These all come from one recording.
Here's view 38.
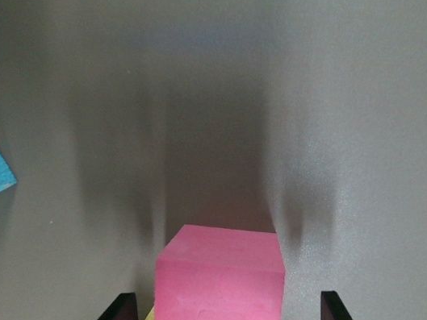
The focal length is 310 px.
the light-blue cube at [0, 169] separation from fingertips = 16.2 cm
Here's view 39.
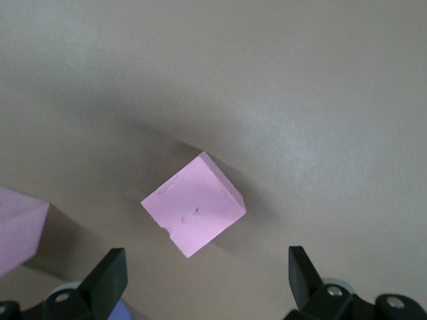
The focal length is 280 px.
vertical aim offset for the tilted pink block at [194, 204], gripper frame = 1.2 cm up
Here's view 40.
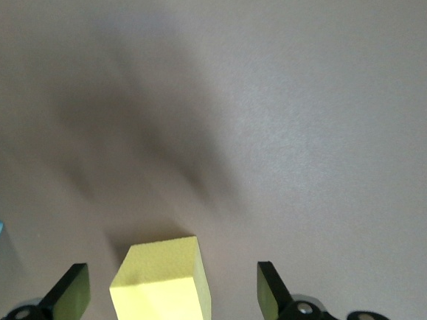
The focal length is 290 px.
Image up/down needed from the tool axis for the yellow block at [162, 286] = Down
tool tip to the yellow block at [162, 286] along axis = 2.0 cm
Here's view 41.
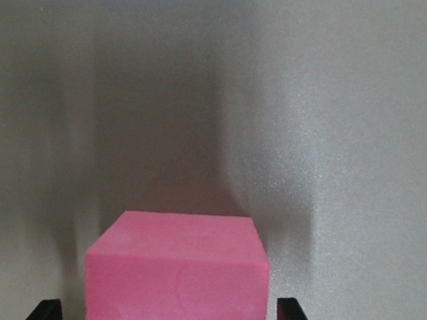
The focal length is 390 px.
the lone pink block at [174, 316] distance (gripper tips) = 4.3 cm
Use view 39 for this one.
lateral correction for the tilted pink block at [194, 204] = Left
